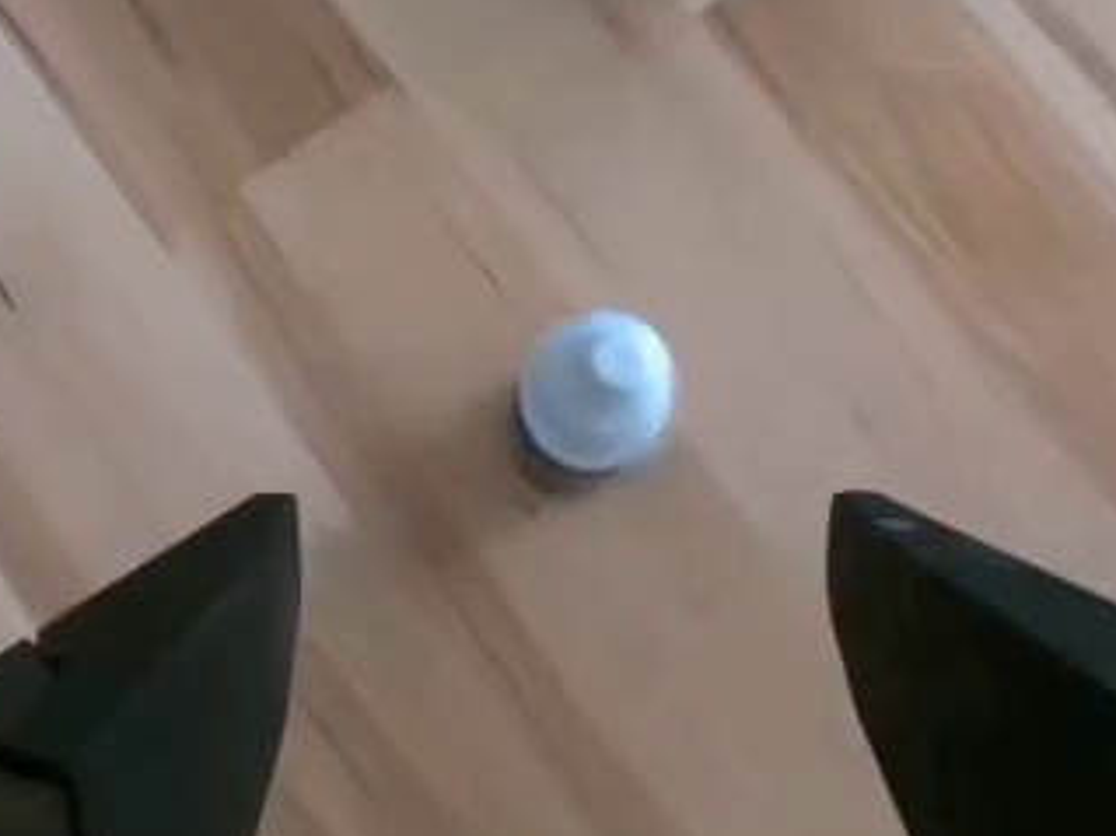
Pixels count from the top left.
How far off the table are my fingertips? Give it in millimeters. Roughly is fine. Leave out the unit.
52
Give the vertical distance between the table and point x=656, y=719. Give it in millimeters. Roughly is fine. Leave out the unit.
0
